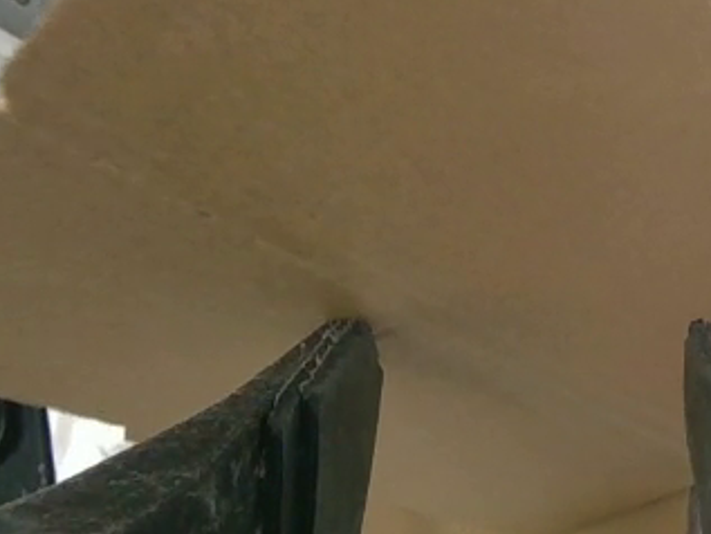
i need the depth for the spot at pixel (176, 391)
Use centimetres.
roughly 17.3cm
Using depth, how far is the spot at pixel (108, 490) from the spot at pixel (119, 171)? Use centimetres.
roughly 4.5cm
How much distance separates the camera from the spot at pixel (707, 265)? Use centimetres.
roughly 16.4cm
